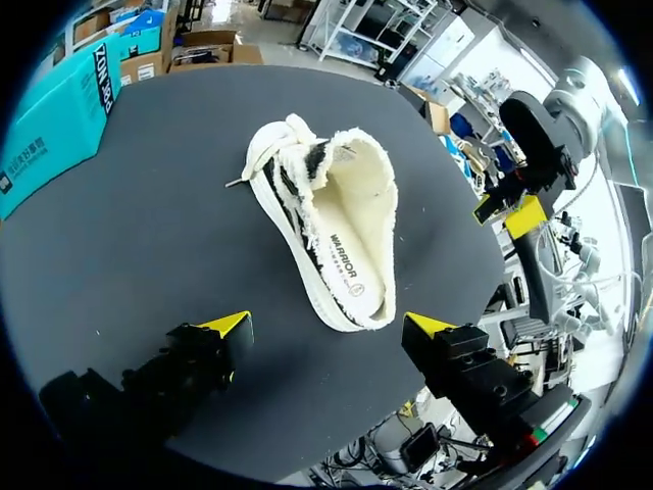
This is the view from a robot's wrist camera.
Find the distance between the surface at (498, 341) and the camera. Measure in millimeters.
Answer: 1112 mm.
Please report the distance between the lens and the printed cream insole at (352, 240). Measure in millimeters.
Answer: 242 mm.
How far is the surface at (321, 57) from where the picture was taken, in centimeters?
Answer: 209.6 cm.
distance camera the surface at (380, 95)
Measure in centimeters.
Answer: 51.1 cm.
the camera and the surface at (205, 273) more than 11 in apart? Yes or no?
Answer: No.
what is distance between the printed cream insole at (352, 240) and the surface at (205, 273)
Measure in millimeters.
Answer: 160 mm.
